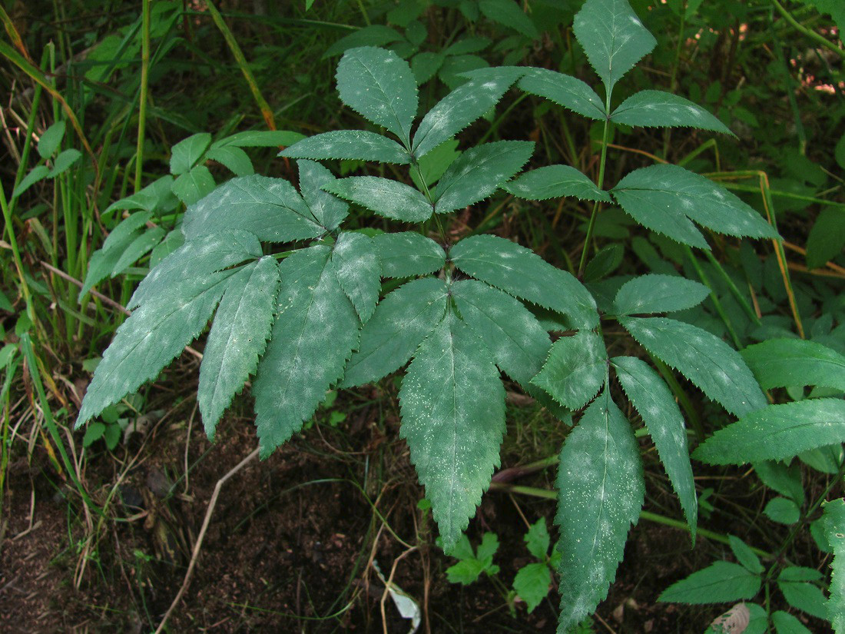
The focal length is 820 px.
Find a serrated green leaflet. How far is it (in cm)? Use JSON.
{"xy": [453, 423], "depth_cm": 30.7}
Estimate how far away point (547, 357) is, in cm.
31.8
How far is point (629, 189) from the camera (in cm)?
37.7
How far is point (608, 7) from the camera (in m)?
0.411
